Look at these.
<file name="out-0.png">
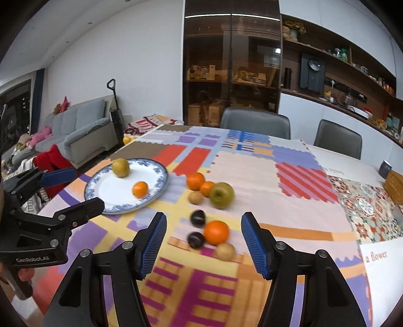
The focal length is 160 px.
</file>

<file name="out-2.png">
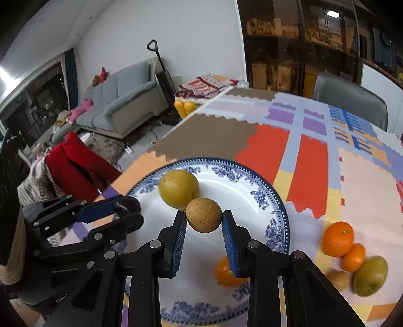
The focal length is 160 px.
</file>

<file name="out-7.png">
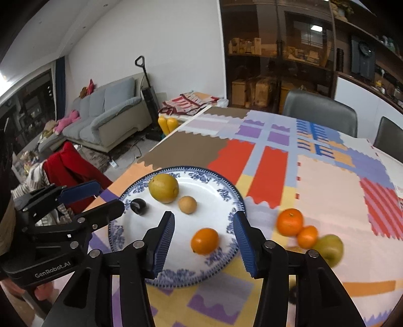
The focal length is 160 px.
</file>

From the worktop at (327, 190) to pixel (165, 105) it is 143.3 centimetres.
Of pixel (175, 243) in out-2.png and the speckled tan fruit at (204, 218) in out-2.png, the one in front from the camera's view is pixel (175, 243) in out-2.png.
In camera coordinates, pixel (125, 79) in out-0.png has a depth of 159.3 centimetres.
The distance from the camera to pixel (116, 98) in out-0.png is 176.7 centimetres.
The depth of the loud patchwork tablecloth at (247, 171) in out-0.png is 41.4 centimetres.
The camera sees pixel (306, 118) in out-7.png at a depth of 49.9 centimetres.
